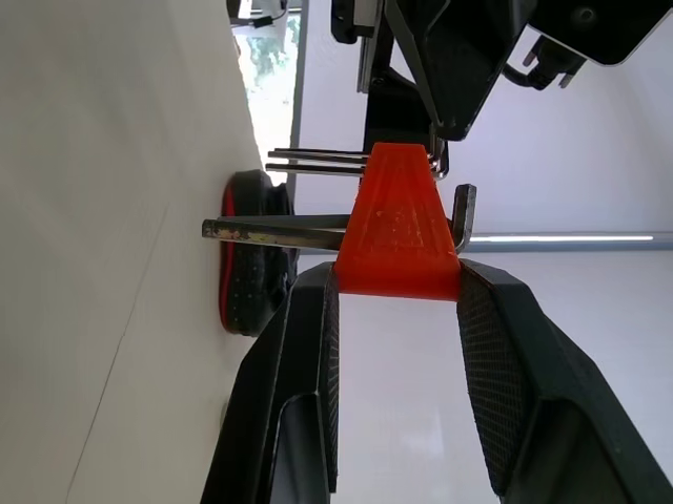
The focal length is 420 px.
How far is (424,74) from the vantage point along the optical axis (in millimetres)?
103

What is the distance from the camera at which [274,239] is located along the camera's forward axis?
110 mm

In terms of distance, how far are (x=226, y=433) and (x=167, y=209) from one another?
0.32m

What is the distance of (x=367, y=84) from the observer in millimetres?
154

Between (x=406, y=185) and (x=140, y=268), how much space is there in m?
0.24

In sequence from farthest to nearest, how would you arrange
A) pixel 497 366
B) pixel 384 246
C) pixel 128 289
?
pixel 128 289, pixel 384 246, pixel 497 366

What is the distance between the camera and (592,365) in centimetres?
6.4

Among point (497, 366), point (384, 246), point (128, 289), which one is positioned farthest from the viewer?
point (128, 289)

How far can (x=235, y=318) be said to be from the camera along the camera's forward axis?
47.7 centimetres

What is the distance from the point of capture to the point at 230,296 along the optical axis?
469 millimetres

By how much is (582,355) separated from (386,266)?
0.04 metres

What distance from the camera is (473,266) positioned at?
0.09 m

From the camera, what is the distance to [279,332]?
7.1 centimetres

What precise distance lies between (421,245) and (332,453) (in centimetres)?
5.0

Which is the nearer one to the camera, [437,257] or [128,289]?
[437,257]

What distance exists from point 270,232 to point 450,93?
0.06 m

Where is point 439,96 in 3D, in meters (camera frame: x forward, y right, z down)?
(0.105, 0.028, -0.040)

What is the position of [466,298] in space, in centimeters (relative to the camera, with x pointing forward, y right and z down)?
(8.9, 2.9, 1.0)

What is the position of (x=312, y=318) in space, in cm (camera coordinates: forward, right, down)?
(7.2, -0.3, 1.2)

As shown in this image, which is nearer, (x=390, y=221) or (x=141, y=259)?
(x=390, y=221)

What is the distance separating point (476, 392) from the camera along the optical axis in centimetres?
8.1

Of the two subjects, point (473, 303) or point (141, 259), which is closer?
point (473, 303)

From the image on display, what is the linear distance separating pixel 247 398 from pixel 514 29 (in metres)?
0.10
